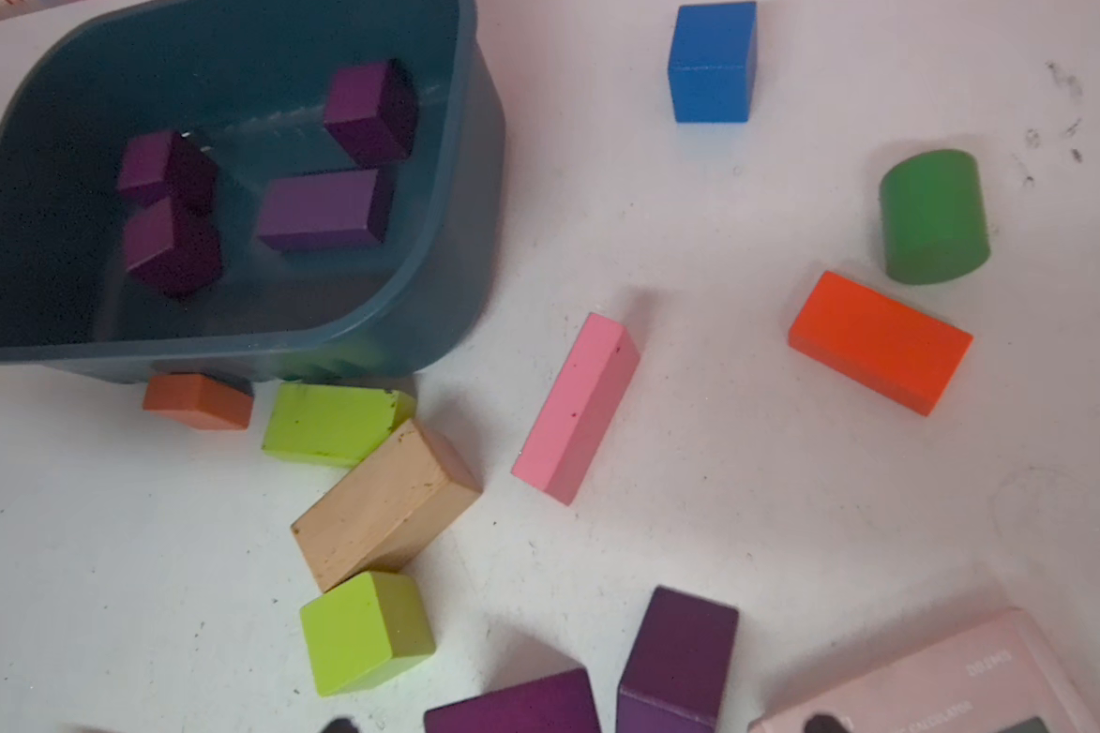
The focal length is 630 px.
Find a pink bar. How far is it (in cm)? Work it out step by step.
Pixel: (573, 422)
Opposite edges: (540, 490), (620, 324)
Size in pixels = √((620 - 540)² + (490 - 324)²) = 184 px
True size ≈ 6.0 cm
Distance = focal length × true size / size in pixels = 630 × 6.0 / 184 = 20.5 cm
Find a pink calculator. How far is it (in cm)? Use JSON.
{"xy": [973, 722], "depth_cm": 17.0}
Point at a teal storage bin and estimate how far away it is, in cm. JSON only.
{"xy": [217, 62], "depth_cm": 31.2}
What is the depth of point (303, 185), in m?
0.301
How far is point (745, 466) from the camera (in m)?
0.224
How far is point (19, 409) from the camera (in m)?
0.341
